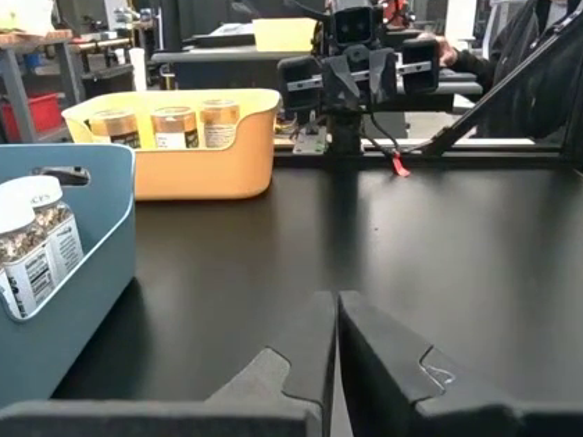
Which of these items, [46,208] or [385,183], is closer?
[46,208]

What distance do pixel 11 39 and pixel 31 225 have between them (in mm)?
3185

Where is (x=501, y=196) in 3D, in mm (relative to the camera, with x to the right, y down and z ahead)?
(283, -30, 601)

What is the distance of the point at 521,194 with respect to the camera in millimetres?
604

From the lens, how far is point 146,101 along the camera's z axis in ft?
2.350

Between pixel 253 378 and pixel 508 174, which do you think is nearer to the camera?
pixel 253 378

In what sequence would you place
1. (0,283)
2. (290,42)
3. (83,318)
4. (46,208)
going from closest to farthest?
(0,283)
(83,318)
(46,208)
(290,42)

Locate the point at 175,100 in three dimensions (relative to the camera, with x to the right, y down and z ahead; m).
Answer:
(-0.184, -0.187, 0.719)

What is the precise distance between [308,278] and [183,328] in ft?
0.418

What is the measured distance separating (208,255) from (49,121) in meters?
3.371

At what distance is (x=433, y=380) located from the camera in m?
0.062

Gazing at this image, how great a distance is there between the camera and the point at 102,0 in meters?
4.705

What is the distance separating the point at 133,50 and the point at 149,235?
4817 millimetres

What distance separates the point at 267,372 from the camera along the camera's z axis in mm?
65

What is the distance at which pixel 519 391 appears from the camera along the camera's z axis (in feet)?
0.979

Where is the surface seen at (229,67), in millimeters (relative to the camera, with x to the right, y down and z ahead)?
(-153, -375, 1125)

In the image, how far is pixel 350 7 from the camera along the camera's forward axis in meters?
0.519

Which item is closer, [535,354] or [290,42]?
[535,354]

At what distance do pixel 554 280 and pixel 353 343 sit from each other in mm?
406

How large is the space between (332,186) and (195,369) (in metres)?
0.384

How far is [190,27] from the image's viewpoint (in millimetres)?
1302

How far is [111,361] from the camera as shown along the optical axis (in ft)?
1.100

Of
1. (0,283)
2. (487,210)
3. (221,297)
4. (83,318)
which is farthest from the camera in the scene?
(487,210)
